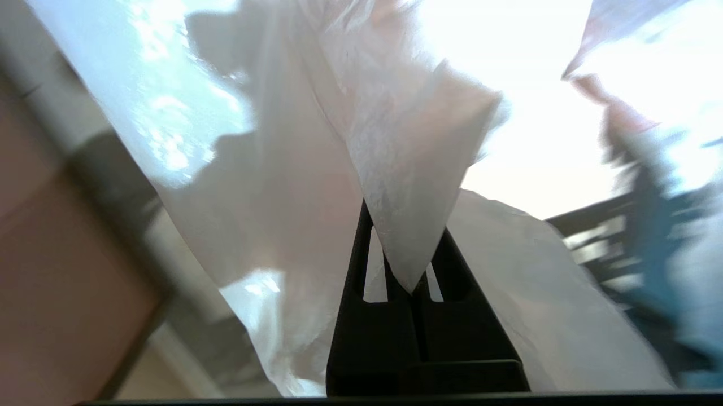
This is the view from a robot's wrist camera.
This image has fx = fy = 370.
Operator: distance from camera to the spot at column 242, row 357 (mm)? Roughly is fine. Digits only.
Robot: 713
